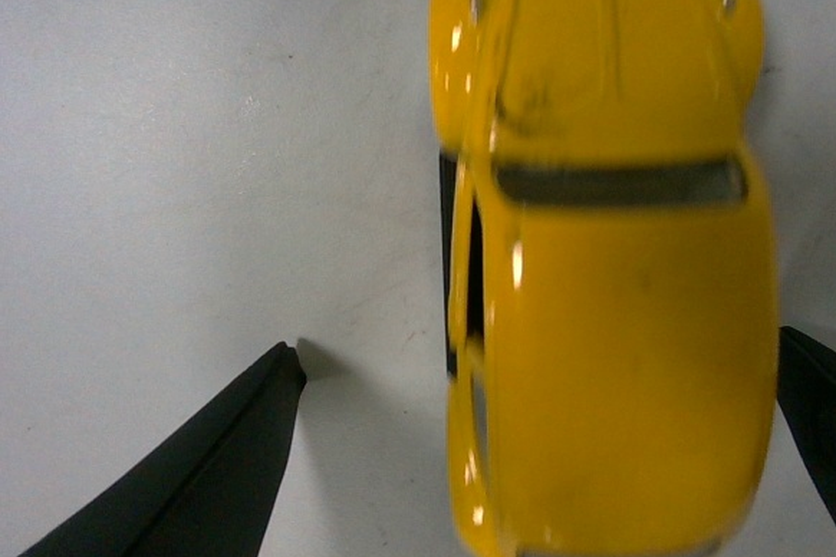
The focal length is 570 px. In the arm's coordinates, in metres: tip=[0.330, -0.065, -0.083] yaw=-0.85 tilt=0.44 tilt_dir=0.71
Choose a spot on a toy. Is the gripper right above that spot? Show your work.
Toy: at (611, 246)
Going straight down, the gripper lands at: (505, 351)
Error right in the picture ≈ 0.008 m
Error up in the picture ≈ 0.023 m
Picture right, in the arm's axes = (cos(yaw), sin(yaw)) = (cos(-0.85), sin(-0.85)) = (0.660, -0.751)
Picture up, in the arm's axes = (-sin(yaw), cos(yaw)) = (0.751, 0.660)
Move = error right × picture right + error up × picture up = 0.008 × (0.660, -0.751) + 0.023 × (0.751, 0.660) = (0.023, 0.009) m
Target = tip + move = (0.330, -0.065) + (0.023, 0.009) = (0.353, -0.056) m
Length of the move = √(0.023² + 0.009²) = 0.025 m
Lined up (within 0.02 m)? 0.025 ≥ 0.02, so no
